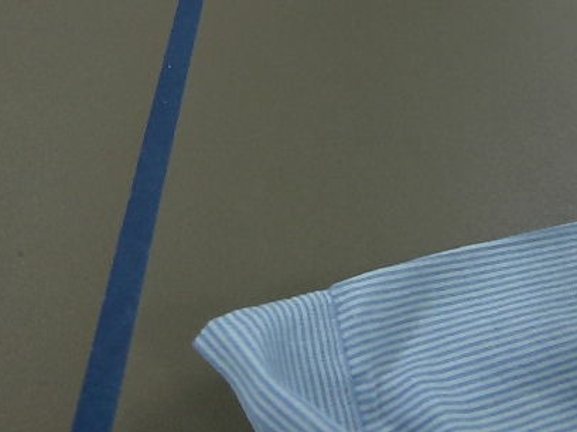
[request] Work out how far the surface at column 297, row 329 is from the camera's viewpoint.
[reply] Roughly 19.2 centimeters.
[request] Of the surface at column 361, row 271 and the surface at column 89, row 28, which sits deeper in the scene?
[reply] The surface at column 89, row 28.
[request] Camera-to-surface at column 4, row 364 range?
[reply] Roughly 18.9 centimeters.
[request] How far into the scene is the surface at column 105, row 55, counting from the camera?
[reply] Roughly 25.7 centimeters.
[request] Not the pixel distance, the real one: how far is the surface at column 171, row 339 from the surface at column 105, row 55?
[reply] Roughly 12.1 centimeters.
